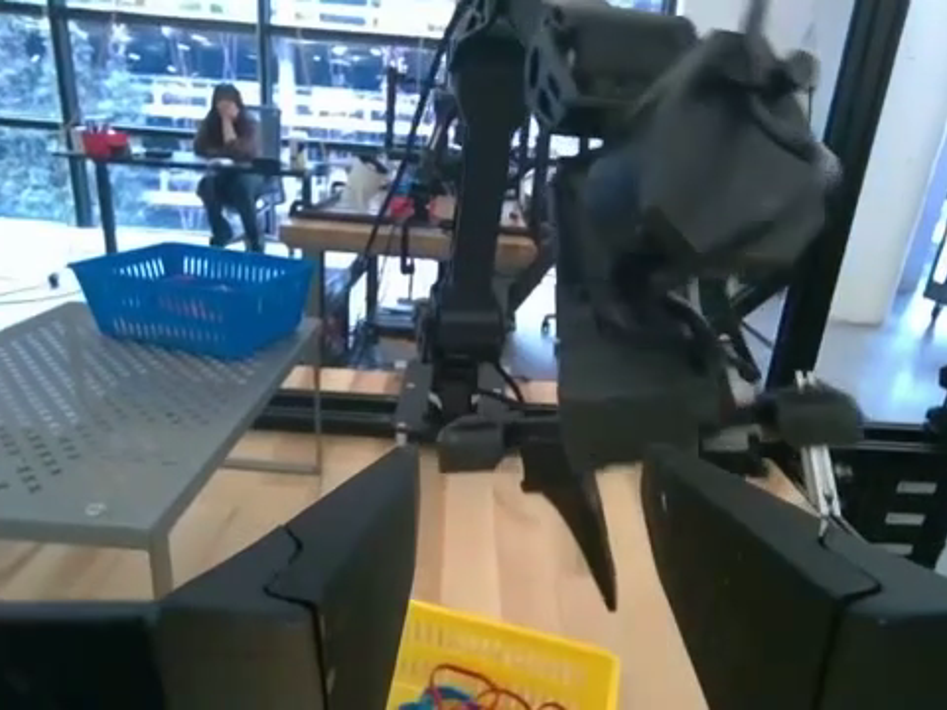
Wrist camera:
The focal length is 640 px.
1. Which vertical edge of the frame is the closest one to the blue bin @ (198, 298), left or right?
[A] left
[B] right
A
2. If the blue bin @ (198, 298) is the target, which direction of camera turn would correct the aim, left or right?
[A] left
[B] right
A
